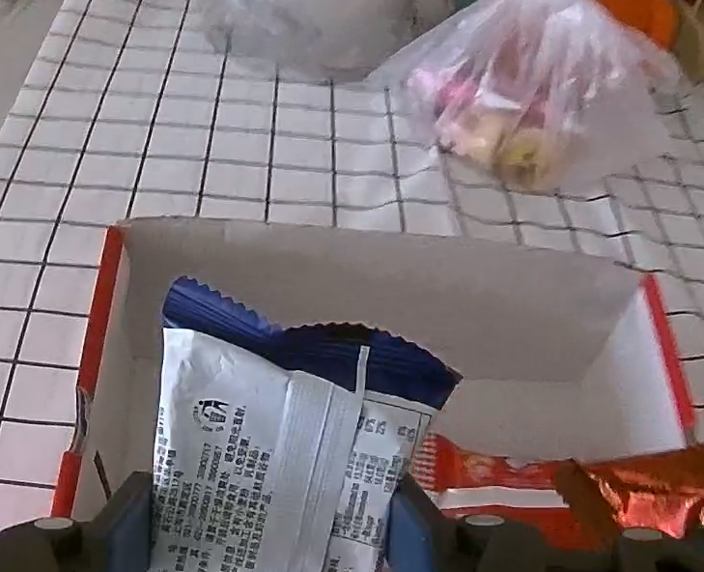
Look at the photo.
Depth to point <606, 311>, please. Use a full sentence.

Point <606, 311> appears at a camera distance of 38.8 cm.

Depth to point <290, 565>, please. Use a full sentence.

Point <290, 565> appears at a camera distance of 12.8 cm.

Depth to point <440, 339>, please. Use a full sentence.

Point <440, 339> appears at a camera distance of 40.3 cm.

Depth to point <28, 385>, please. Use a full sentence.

Point <28, 385> appears at a camera distance of 37.9 cm.

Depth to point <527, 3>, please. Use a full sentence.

Point <527, 3> appears at a camera distance of 48.5 cm.

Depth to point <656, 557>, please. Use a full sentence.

Point <656, 557> appears at a camera distance of 8.5 cm.

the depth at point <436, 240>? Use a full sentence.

The estimated depth of point <436, 240> from the camera is 35.1 cm.

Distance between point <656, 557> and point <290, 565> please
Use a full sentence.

A straight line from point <656, 557> to point <290, 565> would be 7.0 cm long.

